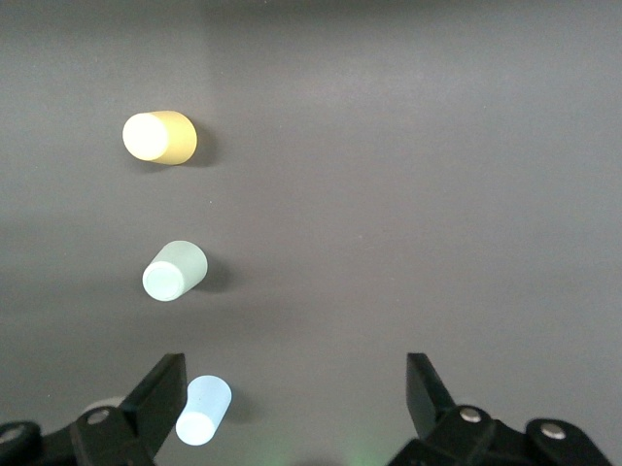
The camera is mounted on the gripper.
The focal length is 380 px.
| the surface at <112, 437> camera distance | 9.8 cm |
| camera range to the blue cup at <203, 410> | 55.6 cm |
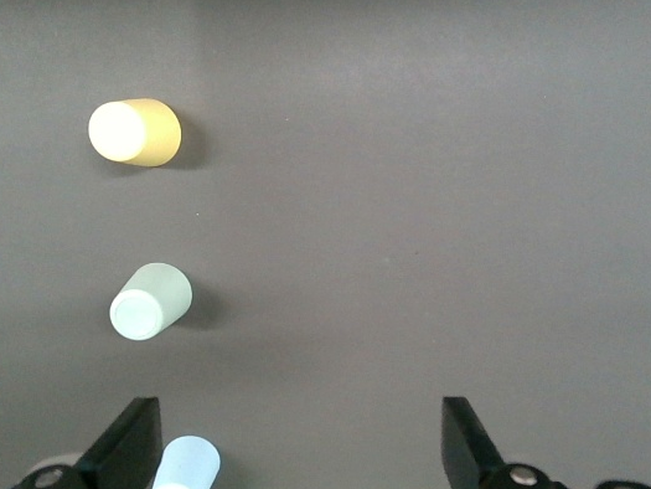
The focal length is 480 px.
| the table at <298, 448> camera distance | 63.3 cm |
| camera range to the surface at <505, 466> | 10.9 cm |
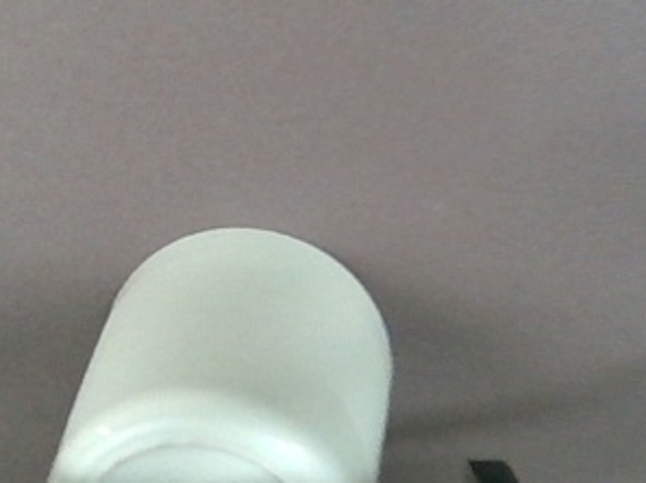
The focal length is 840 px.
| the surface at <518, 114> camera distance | 21.0 cm |
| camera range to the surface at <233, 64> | 20.5 cm |
